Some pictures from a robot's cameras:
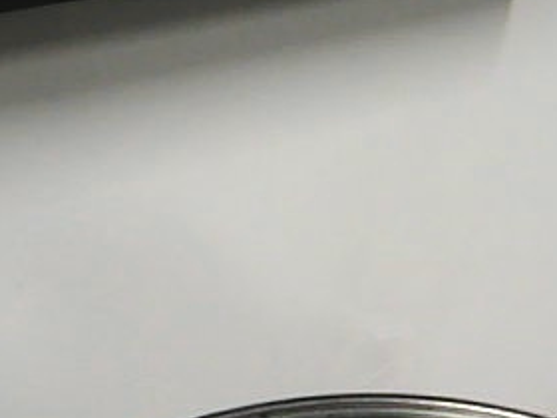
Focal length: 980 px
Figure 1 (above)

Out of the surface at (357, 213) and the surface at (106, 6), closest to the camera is the surface at (106, 6).
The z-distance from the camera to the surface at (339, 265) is 48 cm.
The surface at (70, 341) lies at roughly 42 cm from the camera.
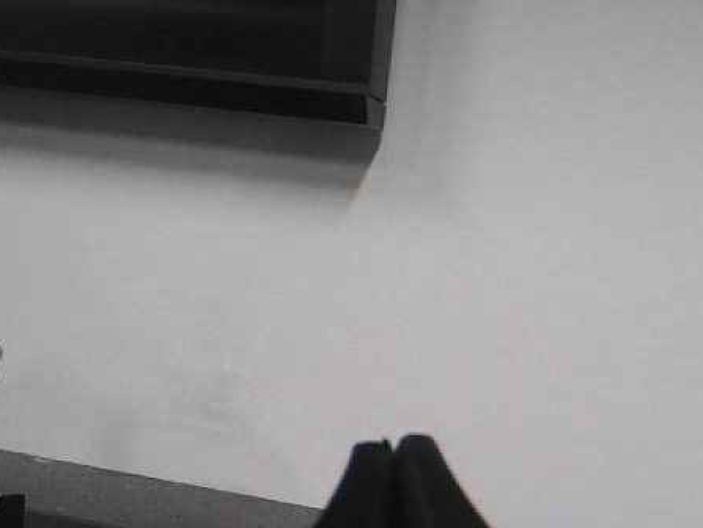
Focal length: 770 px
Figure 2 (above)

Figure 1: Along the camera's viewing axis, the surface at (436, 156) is 49 cm out.
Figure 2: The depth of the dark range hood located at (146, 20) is 58 cm.
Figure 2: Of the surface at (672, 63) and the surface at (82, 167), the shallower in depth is the surface at (672, 63).
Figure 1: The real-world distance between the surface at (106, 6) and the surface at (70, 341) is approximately 14 cm.
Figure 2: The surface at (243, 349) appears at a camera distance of 65 cm.
